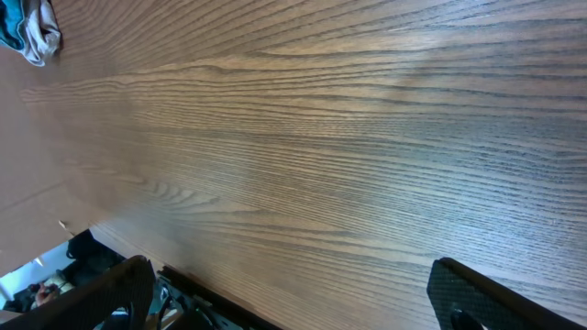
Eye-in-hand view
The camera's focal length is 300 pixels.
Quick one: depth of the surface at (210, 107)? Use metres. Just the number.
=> 0.314
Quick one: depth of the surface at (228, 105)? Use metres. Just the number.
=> 0.297
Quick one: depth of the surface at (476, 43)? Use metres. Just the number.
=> 0.162
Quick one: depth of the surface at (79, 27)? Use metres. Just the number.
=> 0.407
